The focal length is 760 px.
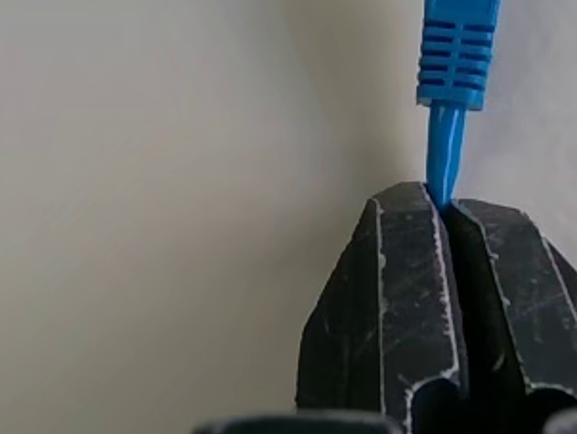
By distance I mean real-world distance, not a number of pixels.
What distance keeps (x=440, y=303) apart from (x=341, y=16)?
6.4 centimetres

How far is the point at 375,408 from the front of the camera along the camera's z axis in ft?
0.197

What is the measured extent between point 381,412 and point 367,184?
0.169 feet

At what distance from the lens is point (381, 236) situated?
91 mm

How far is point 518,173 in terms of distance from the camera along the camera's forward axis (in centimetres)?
10.3

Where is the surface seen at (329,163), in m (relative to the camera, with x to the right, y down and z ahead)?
(0.006, -0.008, 0.109)

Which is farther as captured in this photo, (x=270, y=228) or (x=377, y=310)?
(x=270, y=228)

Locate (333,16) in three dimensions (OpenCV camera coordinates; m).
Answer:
(0.007, -0.032, 0.120)

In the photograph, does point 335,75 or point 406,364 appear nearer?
point 406,364

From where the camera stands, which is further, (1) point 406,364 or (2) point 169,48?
(2) point 169,48

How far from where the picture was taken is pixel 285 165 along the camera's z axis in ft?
0.363

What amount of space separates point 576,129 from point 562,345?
49 mm

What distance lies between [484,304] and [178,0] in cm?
7.6

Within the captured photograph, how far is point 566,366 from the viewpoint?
6.3 centimetres

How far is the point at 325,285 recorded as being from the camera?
93 mm

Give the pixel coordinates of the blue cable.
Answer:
(463,12)

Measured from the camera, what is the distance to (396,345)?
2.54 inches

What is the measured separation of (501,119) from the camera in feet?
0.349
